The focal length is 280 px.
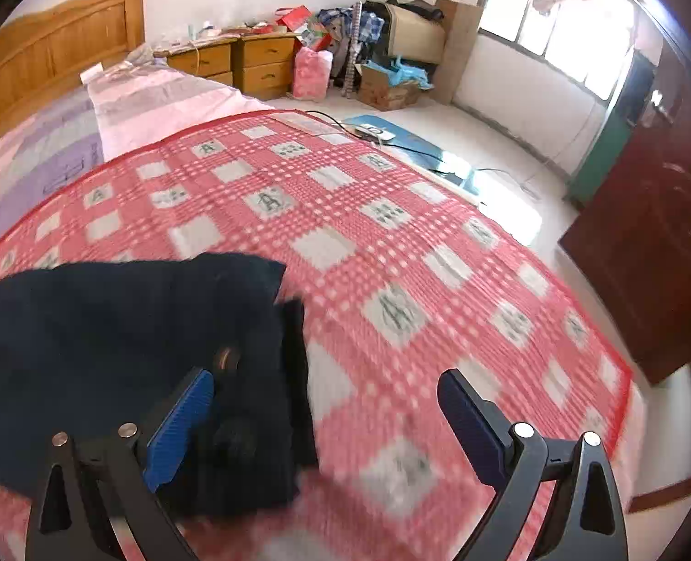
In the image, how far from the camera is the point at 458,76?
2.092m

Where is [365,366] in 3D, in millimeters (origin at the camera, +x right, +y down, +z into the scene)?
(12, 49, 155)

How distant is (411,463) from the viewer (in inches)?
4.90

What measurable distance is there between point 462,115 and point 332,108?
1.472m

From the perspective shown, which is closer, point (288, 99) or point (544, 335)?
point (544, 335)

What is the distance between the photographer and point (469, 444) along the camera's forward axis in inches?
3.01

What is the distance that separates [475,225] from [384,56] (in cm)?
220.5

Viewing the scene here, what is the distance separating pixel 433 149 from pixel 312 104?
4.209 ft

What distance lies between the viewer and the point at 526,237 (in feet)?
3.832

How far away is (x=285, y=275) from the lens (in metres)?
0.185

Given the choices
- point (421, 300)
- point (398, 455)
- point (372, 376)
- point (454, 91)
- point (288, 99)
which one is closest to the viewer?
point (398, 455)

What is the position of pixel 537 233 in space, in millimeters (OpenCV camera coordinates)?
(1018, -254, 1225)

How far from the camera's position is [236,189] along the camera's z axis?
23.5 centimetres

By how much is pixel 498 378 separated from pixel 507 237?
0.166 meters

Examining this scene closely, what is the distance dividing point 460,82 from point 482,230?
2924mm

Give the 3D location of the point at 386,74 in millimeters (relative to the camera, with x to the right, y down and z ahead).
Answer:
(299, -1413, 1539)

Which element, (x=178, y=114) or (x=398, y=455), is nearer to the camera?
(x=398, y=455)

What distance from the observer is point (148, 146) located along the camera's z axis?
277mm

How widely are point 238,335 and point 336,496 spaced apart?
9.7 centimetres

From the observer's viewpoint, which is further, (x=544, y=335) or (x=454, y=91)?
(x=454, y=91)

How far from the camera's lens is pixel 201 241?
0.629 ft

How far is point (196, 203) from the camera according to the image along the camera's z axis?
21.8 cm

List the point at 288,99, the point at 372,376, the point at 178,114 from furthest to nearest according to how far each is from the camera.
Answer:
the point at 288,99
the point at 178,114
the point at 372,376
